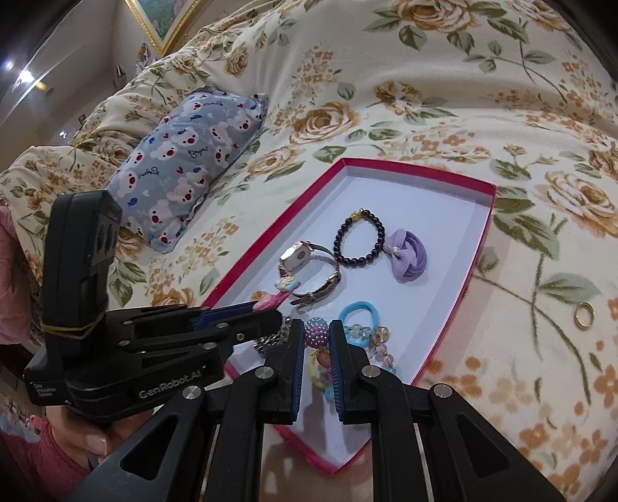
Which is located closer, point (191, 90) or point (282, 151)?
point (282, 151)

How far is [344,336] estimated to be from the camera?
104mm

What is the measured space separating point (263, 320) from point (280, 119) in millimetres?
592

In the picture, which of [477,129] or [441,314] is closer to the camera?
[441,314]

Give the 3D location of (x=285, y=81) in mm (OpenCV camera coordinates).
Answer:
(-75, -492, 496)

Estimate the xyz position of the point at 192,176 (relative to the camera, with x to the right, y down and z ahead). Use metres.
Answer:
(-0.306, -0.224, 0.518)

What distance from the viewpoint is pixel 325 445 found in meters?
0.134

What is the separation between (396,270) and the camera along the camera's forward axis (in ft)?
0.637

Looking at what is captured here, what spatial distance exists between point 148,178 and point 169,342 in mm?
540

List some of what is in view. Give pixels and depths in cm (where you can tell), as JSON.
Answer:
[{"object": "purple beaded ball", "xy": [317, 333], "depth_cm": 12.3}, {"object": "small gold ring", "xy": [583, 314]}, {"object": "multicoloured bead bracelet", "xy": [322, 366]}]

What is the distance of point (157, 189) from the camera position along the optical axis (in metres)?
0.463

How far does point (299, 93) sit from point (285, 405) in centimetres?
63.8

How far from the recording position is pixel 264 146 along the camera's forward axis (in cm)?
58.5

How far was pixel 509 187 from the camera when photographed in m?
0.202

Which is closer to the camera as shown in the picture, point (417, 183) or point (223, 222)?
point (417, 183)

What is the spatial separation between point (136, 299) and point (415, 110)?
72.0cm

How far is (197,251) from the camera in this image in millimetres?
418

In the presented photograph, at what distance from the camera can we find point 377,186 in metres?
0.284
